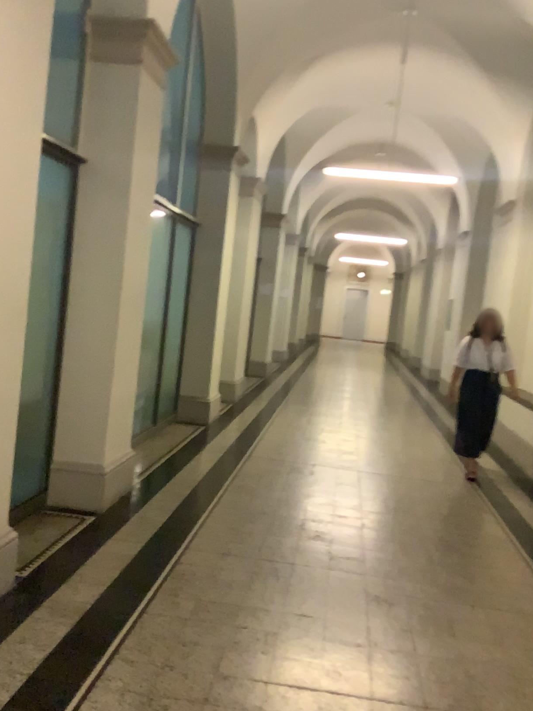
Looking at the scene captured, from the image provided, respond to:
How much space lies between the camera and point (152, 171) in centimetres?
474

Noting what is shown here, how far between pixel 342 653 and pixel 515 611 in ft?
3.58

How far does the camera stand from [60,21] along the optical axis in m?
4.16

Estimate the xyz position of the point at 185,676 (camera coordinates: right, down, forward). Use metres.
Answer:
(-0.30, 1.20, 2.63)

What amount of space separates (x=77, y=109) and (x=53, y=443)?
2.11 meters

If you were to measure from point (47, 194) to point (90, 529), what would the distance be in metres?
2.04

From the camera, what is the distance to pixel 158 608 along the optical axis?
10.4 ft

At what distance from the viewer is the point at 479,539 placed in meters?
4.49

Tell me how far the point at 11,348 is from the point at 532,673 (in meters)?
2.58

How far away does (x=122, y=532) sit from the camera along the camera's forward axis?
13.2 ft

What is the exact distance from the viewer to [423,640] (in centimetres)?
308

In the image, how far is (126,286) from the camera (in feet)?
14.4

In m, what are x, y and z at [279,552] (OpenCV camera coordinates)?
(0.08, 1.13, 4.00)

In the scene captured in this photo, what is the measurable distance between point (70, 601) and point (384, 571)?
167cm

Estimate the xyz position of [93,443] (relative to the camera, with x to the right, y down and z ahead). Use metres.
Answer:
(-1.10, 0.56, 4.45)

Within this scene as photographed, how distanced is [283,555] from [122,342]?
5.49 feet

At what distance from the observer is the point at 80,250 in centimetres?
435

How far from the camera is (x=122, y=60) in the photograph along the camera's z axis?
4.30 m
